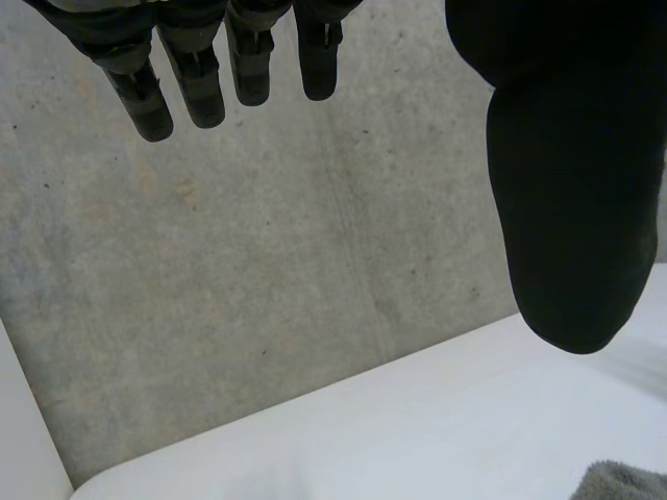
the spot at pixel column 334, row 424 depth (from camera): 633 mm.
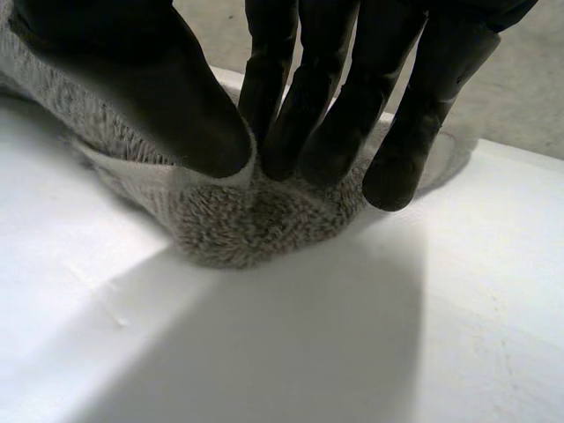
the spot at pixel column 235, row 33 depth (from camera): 695 mm.
